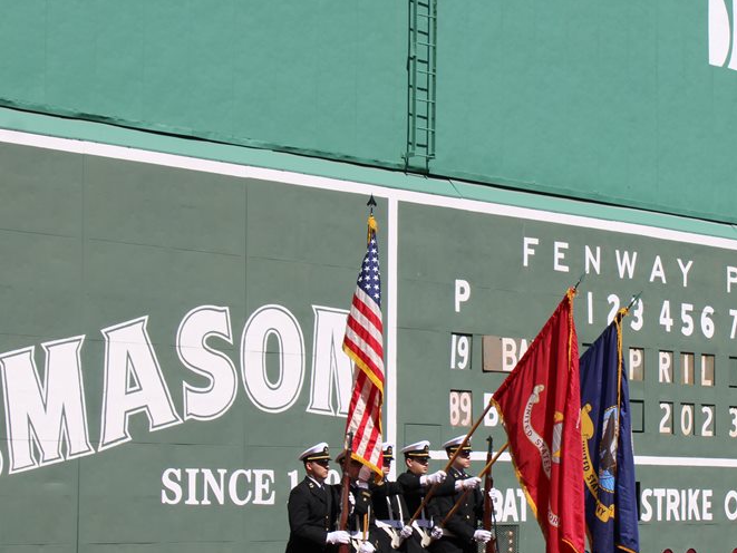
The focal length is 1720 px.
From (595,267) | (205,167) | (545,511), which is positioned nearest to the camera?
(545,511)

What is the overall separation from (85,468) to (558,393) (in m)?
4.79

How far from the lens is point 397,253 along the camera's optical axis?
19.5 meters

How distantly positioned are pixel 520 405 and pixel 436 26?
6.79 meters

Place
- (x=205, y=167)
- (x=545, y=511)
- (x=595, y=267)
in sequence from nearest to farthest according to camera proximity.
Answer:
(x=545, y=511), (x=205, y=167), (x=595, y=267)

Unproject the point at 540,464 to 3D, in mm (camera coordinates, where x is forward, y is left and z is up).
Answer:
(15212, -1522, -1666)

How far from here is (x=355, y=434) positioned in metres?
14.9

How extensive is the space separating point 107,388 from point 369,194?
4050 mm

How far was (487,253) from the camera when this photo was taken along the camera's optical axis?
20471 millimetres

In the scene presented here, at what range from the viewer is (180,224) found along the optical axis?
1781 centimetres

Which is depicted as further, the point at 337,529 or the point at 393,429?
the point at 393,429

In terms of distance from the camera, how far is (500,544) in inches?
792

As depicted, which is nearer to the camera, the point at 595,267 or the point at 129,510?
the point at 129,510

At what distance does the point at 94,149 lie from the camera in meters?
17.3

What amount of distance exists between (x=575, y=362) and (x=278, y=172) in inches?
192

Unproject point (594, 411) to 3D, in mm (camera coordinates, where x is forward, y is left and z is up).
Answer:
(15748, -2079, -1246)

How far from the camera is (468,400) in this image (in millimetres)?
20041

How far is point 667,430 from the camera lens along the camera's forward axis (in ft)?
71.6

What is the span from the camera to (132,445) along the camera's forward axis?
1720 centimetres

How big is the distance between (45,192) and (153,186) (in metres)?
1.24

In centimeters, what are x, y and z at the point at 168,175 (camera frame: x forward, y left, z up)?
(1777, 204, 103)

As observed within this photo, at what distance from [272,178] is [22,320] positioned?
3.38 m

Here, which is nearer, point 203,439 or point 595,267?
point 203,439
